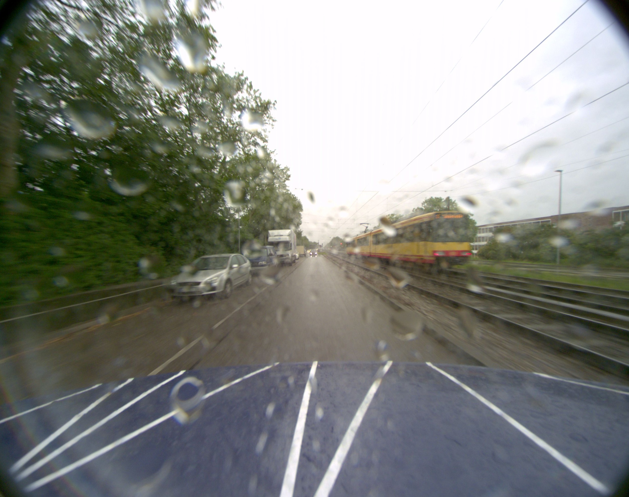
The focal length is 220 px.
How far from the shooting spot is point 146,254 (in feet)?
35.7

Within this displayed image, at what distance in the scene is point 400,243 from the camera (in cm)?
1743

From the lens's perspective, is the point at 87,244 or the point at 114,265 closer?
the point at 87,244

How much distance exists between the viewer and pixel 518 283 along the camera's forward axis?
979 centimetres

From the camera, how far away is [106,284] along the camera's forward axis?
8773 mm

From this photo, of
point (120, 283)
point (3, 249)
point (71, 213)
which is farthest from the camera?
point (120, 283)

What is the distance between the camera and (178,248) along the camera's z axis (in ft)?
46.2

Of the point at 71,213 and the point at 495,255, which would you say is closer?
the point at 71,213

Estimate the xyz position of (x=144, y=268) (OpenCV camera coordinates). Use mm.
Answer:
(-8187, 842, 10548)

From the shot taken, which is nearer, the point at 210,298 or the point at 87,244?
the point at 210,298

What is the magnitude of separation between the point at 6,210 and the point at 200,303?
637cm

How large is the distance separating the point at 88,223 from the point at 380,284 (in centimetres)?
1201

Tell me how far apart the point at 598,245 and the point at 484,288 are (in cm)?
2377

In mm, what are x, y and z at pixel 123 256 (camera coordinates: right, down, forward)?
(-8057, 217, 9252)

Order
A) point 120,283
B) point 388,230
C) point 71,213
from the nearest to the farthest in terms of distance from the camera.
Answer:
point 71,213 < point 120,283 < point 388,230

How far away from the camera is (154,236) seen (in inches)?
493

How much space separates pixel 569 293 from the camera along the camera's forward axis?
307 inches

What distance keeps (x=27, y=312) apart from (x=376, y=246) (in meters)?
21.9

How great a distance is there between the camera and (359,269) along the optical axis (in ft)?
58.7

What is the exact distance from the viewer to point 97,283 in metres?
8.33

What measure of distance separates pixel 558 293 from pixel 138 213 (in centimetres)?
1709

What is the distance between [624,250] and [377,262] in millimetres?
20799

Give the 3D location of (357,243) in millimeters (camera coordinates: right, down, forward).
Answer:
(6445, -1143, 34054)
